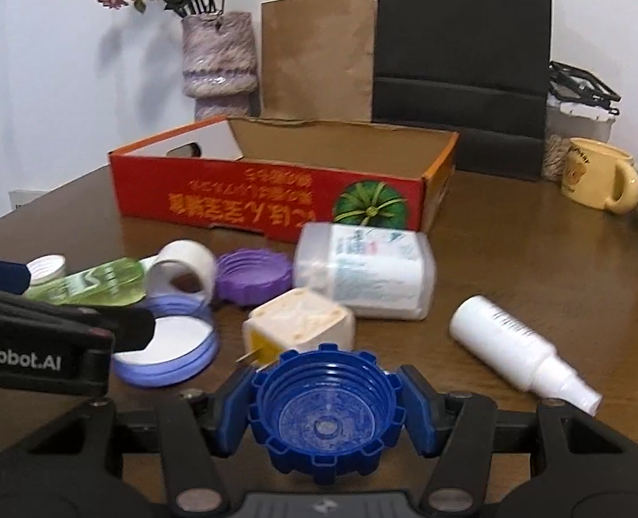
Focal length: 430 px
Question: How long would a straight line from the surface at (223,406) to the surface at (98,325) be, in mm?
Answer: 58 mm

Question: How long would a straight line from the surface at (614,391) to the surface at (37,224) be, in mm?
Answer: 574 mm

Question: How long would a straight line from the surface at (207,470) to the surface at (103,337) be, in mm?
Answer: 61 mm

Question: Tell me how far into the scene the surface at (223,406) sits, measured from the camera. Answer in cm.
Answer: 10 cm

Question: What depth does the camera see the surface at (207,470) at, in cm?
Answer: 6 cm

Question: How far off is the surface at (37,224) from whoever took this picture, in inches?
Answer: 17 in

